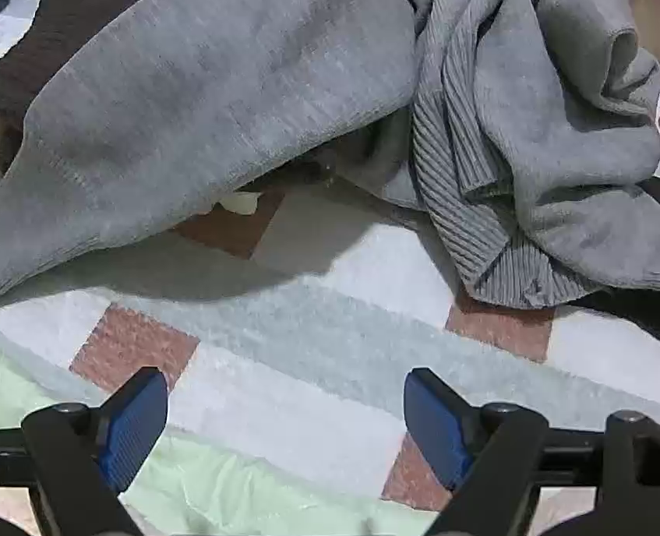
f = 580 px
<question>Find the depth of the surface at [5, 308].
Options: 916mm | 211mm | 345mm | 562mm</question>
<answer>345mm</answer>
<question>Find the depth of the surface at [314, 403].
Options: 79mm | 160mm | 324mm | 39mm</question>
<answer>324mm</answer>
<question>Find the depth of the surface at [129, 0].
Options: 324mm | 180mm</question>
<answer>324mm</answer>
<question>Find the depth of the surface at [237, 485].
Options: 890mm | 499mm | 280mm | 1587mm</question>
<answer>280mm</answer>
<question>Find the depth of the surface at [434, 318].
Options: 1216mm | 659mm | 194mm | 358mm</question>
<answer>358mm</answer>
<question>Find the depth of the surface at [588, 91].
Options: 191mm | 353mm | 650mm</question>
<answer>353mm</answer>
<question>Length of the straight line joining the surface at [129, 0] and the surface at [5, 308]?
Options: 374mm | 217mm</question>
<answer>217mm</answer>
